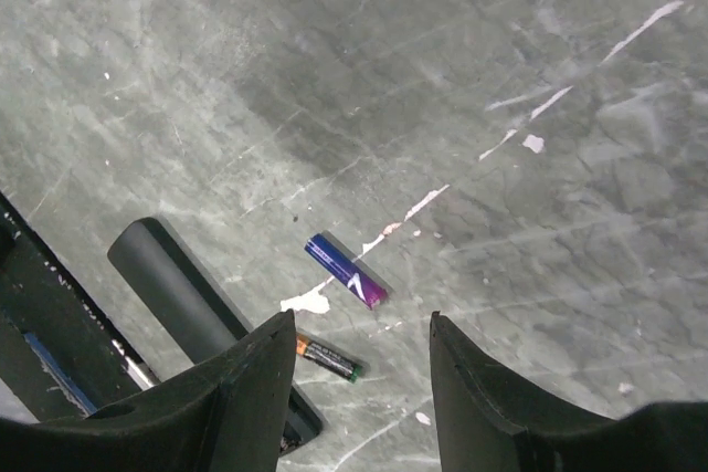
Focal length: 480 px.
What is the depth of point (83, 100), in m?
0.248
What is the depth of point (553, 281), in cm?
19.9
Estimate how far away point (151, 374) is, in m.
0.303
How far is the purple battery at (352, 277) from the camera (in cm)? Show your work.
True span: about 4.4 cm
Edge pixels: (309, 239), (380, 302)
Span in pixels = sqrt((380 - 309)^2 + (302 - 239)^2) = 95 px
Distance from the camera = focal length * true span / span in pixels = 480 * 4.4 / 95 = 22.2 cm
